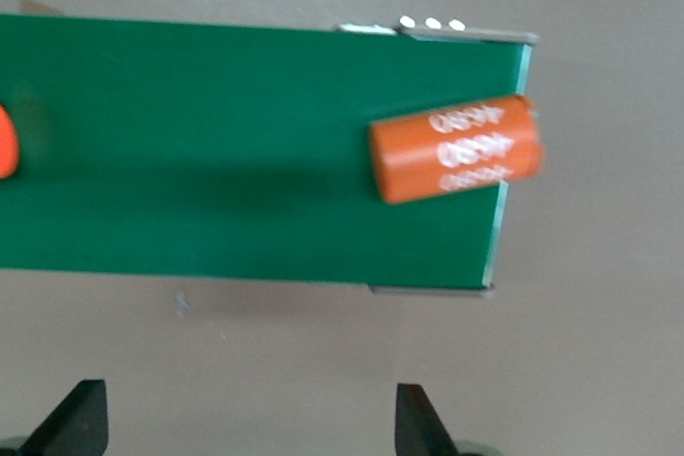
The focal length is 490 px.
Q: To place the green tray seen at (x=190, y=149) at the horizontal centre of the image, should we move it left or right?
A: Right.
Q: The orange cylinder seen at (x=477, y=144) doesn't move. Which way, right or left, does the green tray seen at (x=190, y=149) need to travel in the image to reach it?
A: Right.
